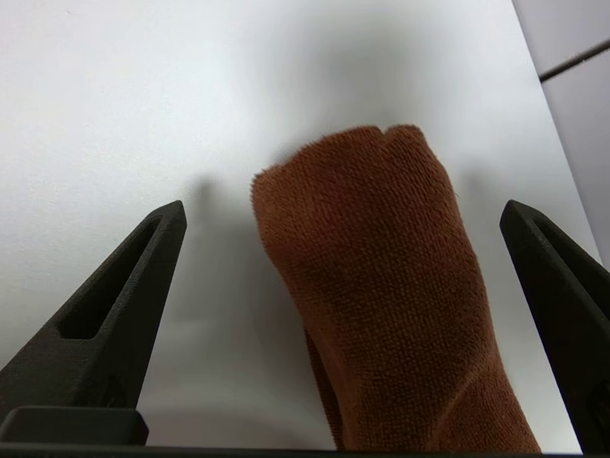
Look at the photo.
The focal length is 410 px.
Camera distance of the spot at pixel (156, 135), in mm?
155
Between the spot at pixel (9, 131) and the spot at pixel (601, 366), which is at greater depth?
spot at pixel (9, 131)
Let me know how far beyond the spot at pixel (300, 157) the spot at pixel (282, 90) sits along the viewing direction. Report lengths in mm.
50
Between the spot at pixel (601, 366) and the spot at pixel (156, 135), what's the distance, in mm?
149
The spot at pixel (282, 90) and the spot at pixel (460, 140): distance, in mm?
84
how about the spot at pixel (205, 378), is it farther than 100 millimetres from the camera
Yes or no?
yes
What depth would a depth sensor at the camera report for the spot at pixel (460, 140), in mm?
186
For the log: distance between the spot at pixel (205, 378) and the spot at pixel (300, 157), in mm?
92
